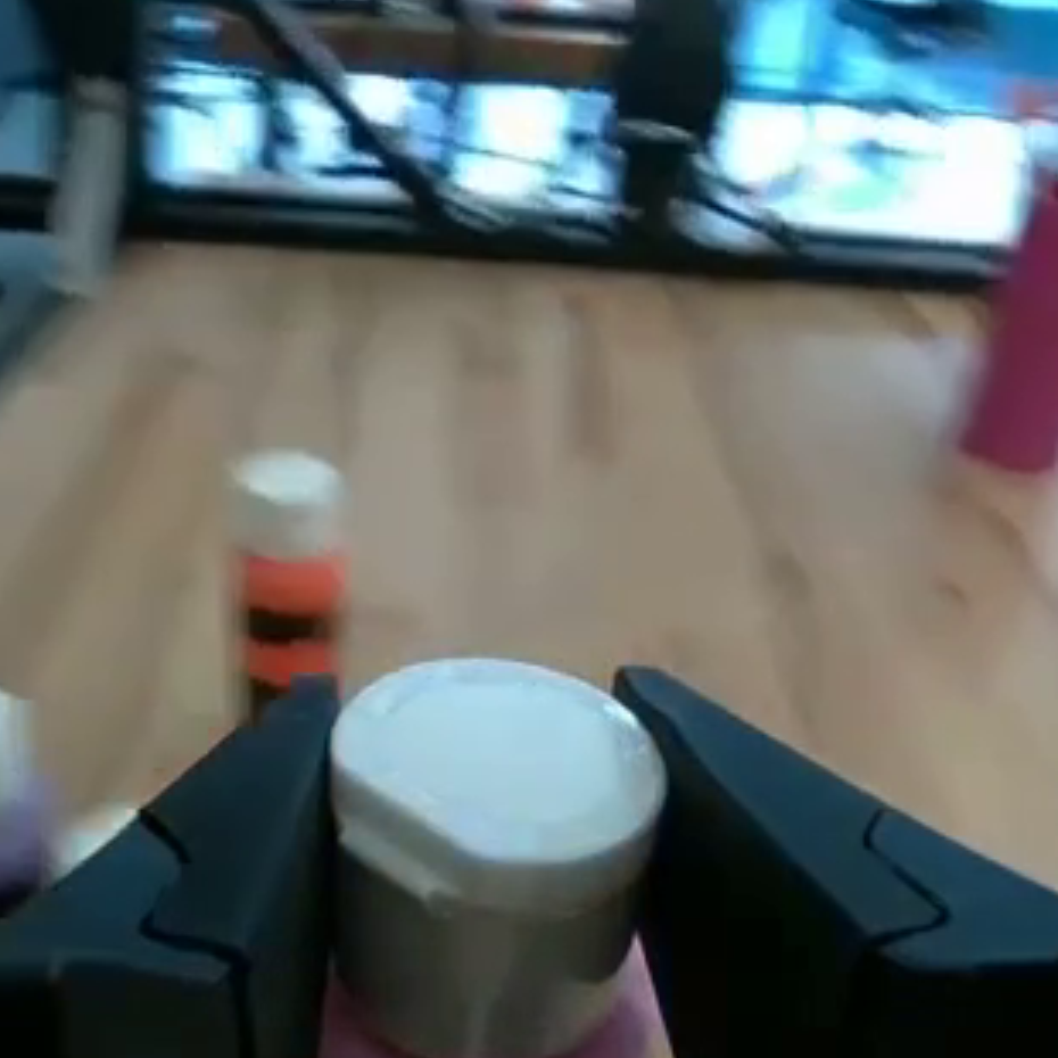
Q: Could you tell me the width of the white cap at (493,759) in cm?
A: Approximately 2.5 centimeters
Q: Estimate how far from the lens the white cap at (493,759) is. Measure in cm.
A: Approximately 8.7 centimeters
